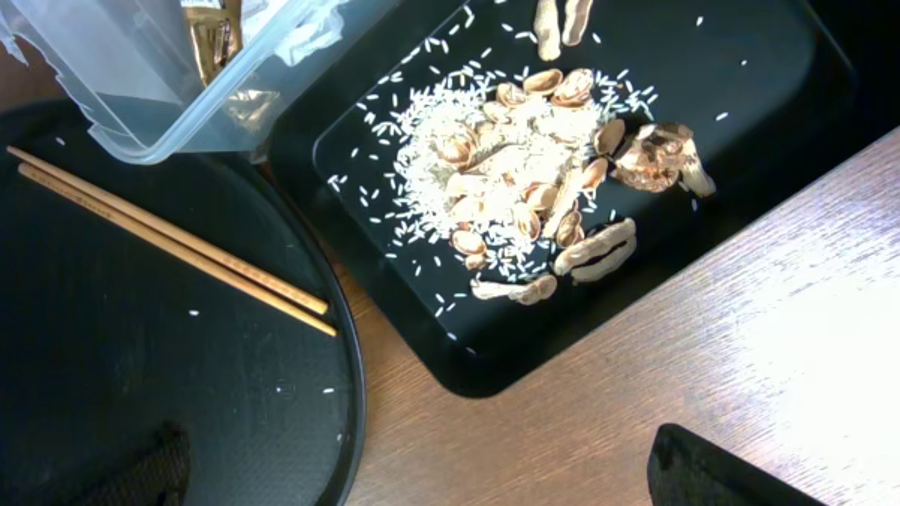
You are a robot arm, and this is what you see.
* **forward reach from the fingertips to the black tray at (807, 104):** 18.7cm
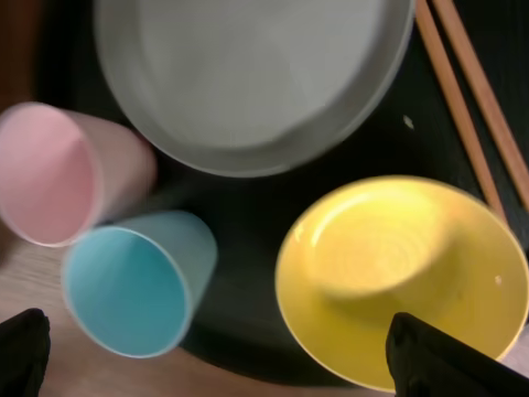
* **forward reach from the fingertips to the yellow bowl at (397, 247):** 11.8cm
